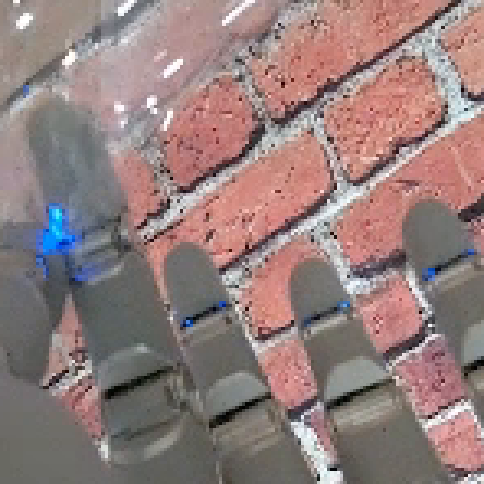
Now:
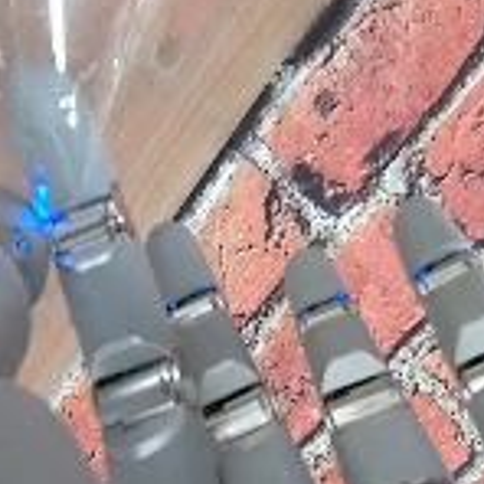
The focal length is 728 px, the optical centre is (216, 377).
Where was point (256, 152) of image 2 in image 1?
[57, 85]
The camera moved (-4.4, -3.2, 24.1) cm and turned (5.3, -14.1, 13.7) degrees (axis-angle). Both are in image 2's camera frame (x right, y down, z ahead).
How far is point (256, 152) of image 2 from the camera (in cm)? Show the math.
Same point in image 1: (57, 85)
Lens distortion: small, but non-square pixels can throw off triangulation
Estimated depth ≈ 40.1 cm
